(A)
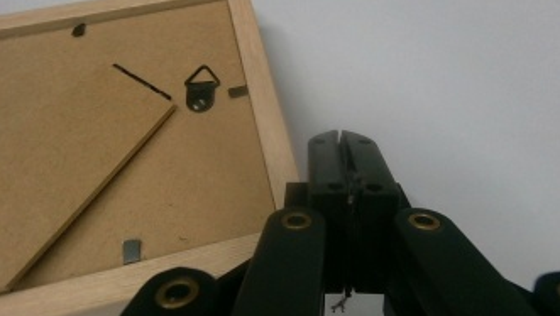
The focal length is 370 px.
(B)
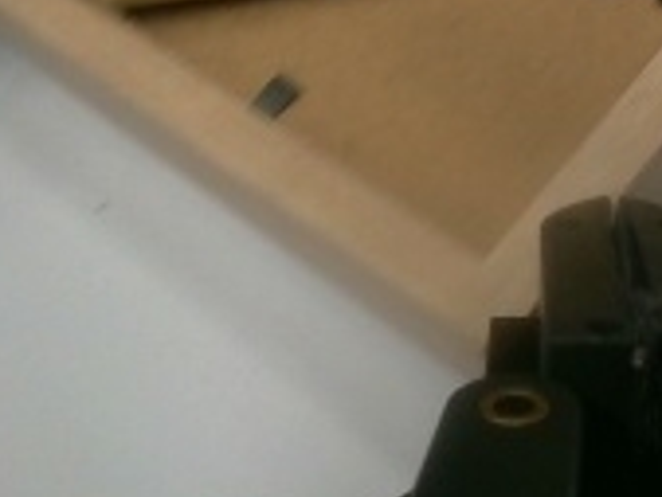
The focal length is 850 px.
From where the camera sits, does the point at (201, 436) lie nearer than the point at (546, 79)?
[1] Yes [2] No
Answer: [2]
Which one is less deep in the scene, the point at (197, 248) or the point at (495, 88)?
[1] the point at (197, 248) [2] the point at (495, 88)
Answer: [2]
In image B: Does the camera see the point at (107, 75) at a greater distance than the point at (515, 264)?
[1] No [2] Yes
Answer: [2]
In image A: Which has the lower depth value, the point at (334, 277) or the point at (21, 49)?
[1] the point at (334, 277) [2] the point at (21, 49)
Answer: [1]
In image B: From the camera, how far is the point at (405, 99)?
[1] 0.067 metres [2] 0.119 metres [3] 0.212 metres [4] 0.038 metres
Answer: [2]
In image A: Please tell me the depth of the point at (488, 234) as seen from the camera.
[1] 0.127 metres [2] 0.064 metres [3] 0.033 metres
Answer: [1]
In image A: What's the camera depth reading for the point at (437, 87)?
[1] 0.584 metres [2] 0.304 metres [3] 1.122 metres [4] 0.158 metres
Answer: [4]
